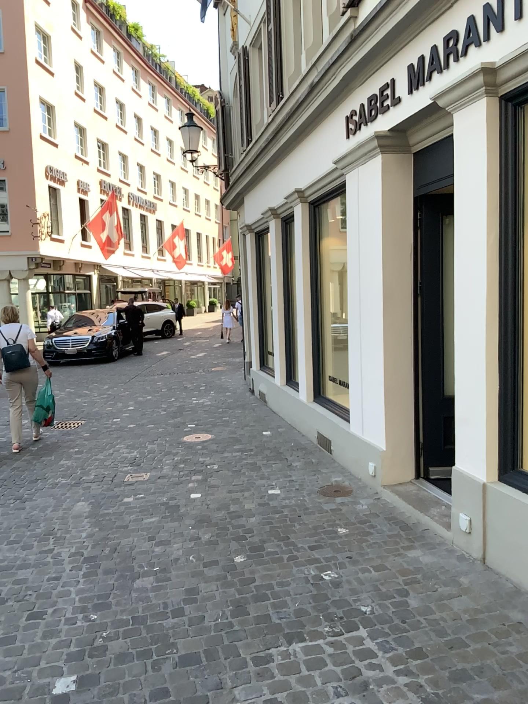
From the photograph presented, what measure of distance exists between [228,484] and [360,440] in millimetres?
1155

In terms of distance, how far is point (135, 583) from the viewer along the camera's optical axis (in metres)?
3.29

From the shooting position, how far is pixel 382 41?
3959 millimetres

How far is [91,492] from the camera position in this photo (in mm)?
4922

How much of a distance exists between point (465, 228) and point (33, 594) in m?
3.13

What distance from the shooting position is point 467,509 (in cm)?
340

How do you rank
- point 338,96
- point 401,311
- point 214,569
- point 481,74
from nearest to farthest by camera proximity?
point 481,74, point 214,569, point 401,311, point 338,96

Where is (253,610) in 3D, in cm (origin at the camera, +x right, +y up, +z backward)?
(-6, -130, -292)

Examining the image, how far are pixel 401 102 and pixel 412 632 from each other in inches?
124

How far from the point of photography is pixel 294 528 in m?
3.91

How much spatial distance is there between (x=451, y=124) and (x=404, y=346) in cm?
162

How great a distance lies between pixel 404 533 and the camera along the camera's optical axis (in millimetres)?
3715

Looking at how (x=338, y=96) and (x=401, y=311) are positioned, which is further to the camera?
(x=338, y=96)

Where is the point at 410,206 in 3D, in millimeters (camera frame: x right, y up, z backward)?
(1068, 1060, -4328)

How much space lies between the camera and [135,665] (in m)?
2.56

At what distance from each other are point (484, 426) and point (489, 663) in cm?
120

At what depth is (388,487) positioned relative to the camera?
447cm

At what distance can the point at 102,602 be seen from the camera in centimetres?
311

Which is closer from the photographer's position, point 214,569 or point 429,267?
point 214,569

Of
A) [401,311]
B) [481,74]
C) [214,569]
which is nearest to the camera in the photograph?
[481,74]

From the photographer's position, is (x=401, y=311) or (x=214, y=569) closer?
(x=214, y=569)

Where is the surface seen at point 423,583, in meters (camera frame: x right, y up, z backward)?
(0.83, -1.23, -3.09)

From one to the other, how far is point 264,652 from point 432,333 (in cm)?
274
